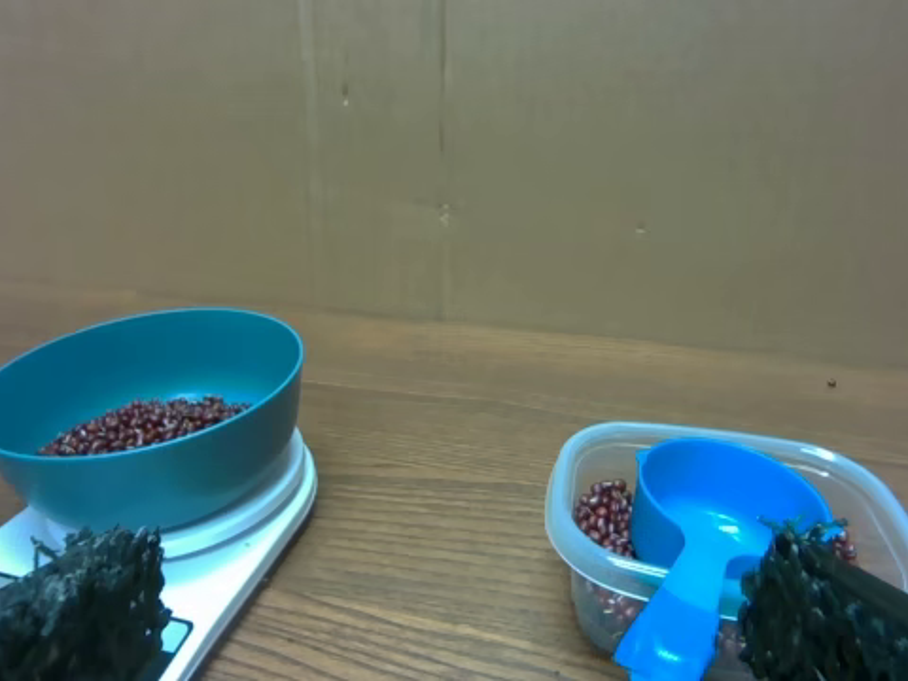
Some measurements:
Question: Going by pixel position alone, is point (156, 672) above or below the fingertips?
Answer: Below.

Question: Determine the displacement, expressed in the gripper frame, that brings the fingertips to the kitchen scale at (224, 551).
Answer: 5.0 in left, 6.4 in down, 6.7 in forward.

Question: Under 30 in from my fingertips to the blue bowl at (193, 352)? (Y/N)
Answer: Y.

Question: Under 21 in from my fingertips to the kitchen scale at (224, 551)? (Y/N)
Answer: Y.

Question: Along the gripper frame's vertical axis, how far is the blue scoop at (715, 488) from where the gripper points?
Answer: 5.4 in down.

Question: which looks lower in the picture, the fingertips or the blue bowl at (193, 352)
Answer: The fingertips.

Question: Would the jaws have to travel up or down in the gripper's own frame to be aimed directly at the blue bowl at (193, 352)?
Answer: Down.

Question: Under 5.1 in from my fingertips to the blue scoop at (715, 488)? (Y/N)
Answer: N.

